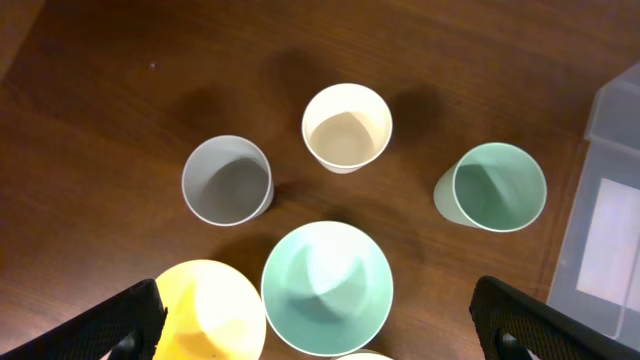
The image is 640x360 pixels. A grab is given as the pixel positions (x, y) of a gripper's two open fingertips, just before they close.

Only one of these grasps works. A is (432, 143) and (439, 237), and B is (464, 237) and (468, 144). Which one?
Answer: B

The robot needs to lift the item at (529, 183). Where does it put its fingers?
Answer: [[466, 146], [502, 239]]

